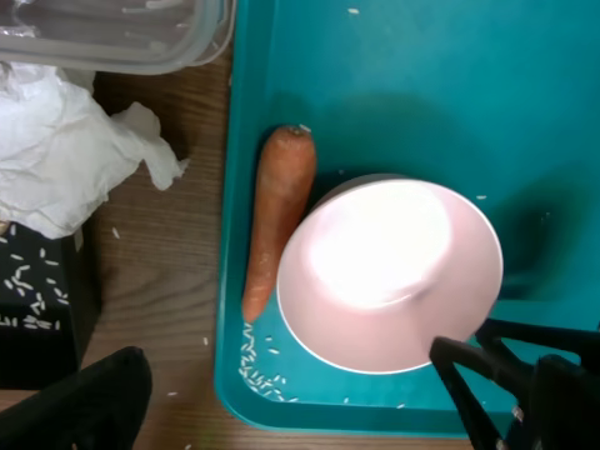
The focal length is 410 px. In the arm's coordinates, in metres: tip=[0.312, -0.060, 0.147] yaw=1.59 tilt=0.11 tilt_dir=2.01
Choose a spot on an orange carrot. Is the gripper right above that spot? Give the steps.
Orange carrot: pixel (286, 166)
Spot straight below the gripper: (315, 187)
Offset right in the image ≈ -0.015 m
Offset up in the image ≈ 0.015 m
Image right, in the arm's axes = (cos(yaw), sin(yaw)) = (cos(1.59), sin(1.59)) = (-0.019, 1.000)
Image up, in the arm's axes = (-sin(yaw), cos(yaw)) = (-1.000, -0.019)
Move = offset right × image right + offset up × image up = -0.015 × (-0.019, 1.000) + 0.015 × (-1.000, -0.019) = (-0.015, -0.015) m
Goal = tip + move = (0.312, -0.060) + (-0.015, -0.015) = (0.297, -0.075) m
Distance to move = √((-0.015)² + (-0.015)²) = 0.021 m
Lined up (within 0.02 m)? 0.021 ≥ 0.02, so no
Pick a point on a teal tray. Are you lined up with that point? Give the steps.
Teal tray: pixel (525, 101)
Spot straight below the gripper: (315, 187)
Offset right in the image ≈ 0.118 m
Offset up in the image ≈ 0.044 m
Image right, in the arm's axes = (cos(yaw), sin(yaw)) = (cos(1.59), sin(1.59)) = (-0.019, 1.000)
Image up, in the arm's axes = (-sin(yaw), cos(yaw)) = (-1.000, -0.019)
Move = offset right × image right + offset up × image up = 0.118 × (-0.019, 1.000) + 0.044 × (-1.000, -0.019) = (-0.046, 0.117) m
Goal = tip + move = (0.312, -0.060) + (-0.046, 0.117) = (0.266, 0.057) m
Distance to move = √((-0.046)² + 0.117²) = 0.126 m
Lined up (within 0.02 m)? 0.126 ≥ 0.02, so no
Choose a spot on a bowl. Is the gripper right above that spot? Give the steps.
Bowl: pixel (389, 270)
Spot straight below the gripper: (315, 187)
Offset right in the image ≈ 0.046 m
Offset up in the image ≈ -0.059 m
Image right, in the arm's axes = (cos(yaw), sin(yaw)) = (cos(1.59), sin(1.59)) = (-0.019, 1.000)
Image up, in the arm's axes = (-sin(yaw), cos(yaw)) = (-1.000, -0.019)
Move = offset right × image right + offset up × image up = 0.046 × (-0.019, 1.000) + (-0.059) × (-1.000, -0.019) = (0.058, 0.047) m
Goal = tip + move = (0.312, -0.060) + (0.058, 0.047) = (0.370, -0.013) m
Distance to move = √(0.058² + 0.047²) = 0.075 m
Lined up (within 0.02 m)? 0.075 ≥ 0.02, so no
